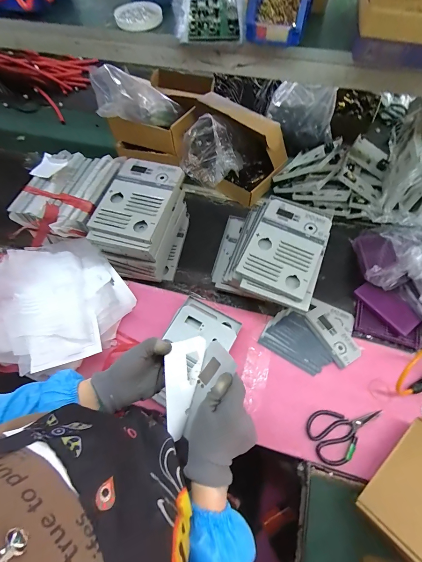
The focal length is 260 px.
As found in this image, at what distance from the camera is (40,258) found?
2.335 feet

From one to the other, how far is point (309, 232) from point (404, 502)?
519mm

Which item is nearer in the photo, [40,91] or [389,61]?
[389,61]

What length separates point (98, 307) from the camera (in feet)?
2.151

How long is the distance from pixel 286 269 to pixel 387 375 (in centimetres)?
34.4

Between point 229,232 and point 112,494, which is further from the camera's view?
point 229,232

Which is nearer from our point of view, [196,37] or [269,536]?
[196,37]

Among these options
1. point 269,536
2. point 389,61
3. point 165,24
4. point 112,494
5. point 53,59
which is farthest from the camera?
point 53,59

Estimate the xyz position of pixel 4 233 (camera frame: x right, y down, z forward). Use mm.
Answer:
(-665, -154, 852)

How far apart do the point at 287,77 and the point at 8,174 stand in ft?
3.915

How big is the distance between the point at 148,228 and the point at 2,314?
0.434m

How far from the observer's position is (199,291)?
0.733m

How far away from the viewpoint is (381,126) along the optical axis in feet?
3.372

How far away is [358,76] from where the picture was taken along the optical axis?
21.33 inches

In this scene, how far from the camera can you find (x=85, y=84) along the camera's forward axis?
4.467 ft

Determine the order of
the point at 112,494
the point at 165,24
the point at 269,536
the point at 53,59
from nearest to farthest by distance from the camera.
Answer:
the point at 112,494 < the point at 165,24 < the point at 269,536 < the point at 53,59

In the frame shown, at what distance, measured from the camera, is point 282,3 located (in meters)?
0.507

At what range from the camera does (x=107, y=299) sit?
2.182ft

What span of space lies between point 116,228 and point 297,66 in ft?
1.775

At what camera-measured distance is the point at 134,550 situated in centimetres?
21.2

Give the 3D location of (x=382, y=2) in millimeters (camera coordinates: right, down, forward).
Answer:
(276, -450, 427)

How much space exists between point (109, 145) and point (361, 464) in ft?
4.261

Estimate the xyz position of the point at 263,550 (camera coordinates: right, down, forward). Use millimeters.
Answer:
(161, 832, 817)
